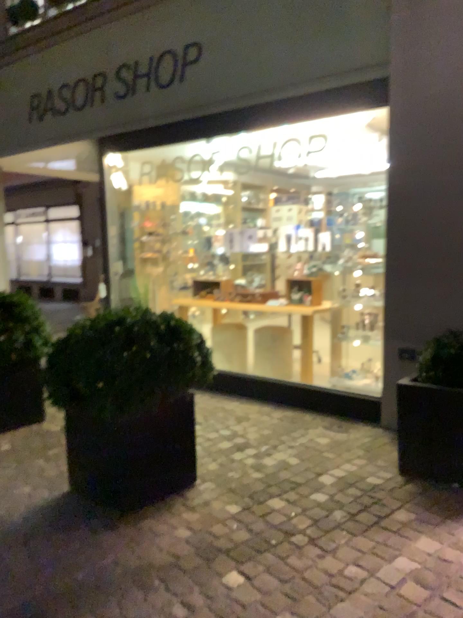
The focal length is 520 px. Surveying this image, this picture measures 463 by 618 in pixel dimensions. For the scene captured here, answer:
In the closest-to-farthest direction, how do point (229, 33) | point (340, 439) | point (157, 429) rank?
1. point (157, 429)
2. point (340, 439)
3. point (229, 33)

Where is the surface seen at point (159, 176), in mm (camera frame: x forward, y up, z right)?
(4871, 1185, -672)

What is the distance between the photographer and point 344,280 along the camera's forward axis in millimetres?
4766

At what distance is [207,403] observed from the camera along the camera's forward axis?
13.9ft

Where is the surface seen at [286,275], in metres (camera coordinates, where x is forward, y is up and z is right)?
(4.95, 0.26, 0.54)

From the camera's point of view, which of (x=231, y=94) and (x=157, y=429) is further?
(x=231, y=94)

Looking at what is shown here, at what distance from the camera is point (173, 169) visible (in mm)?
4754

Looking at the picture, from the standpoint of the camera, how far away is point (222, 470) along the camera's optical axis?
9.71ft

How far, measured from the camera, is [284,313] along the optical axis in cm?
480

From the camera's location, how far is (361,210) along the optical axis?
15.0 feet

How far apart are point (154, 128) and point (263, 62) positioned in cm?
126

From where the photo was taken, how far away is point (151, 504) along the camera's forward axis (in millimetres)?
2572

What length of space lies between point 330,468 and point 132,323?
1.40 meters

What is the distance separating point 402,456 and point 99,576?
168 centimetres

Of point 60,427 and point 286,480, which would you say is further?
point 60,427

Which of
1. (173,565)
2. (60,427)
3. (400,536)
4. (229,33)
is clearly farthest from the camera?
(229,33)

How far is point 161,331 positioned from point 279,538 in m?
1.07

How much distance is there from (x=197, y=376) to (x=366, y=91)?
2.28 m

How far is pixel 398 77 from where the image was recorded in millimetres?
3309

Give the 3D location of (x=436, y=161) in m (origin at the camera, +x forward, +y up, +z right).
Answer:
(3.19, 0.87, 1.27)

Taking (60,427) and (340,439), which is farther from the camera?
(60,427)

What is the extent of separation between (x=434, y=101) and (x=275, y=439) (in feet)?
7.69

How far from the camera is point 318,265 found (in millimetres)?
4902
